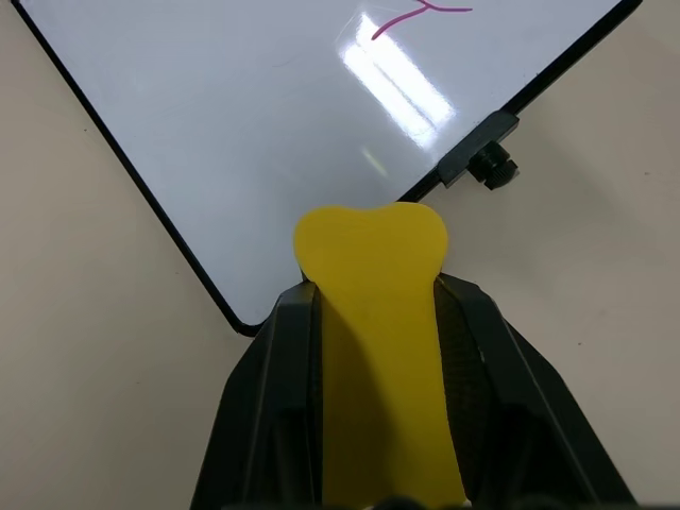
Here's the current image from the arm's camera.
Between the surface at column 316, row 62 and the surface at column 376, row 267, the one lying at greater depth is the surface at column 316, row 62.
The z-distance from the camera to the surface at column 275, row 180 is 18cm.
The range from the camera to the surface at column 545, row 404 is 6cm.
